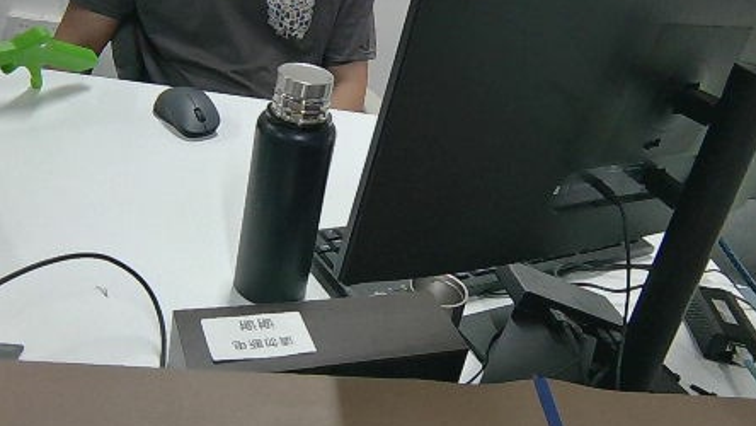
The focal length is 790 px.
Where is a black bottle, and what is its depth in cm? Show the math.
Position in the image: (295, 133)
Opposite edges: (249, 177), (324, 191)
Size in pixels = sqrt((324 - 249)^2 + (191 - 177)^2) = 76 px
Real size: about 6.7 cm
Depth = focal length * real size / size in pixels = 790 * 6.7 / 76 = 69.6 cm
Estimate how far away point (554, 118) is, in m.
0.57
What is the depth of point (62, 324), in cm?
66.5
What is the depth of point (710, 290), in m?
0.89
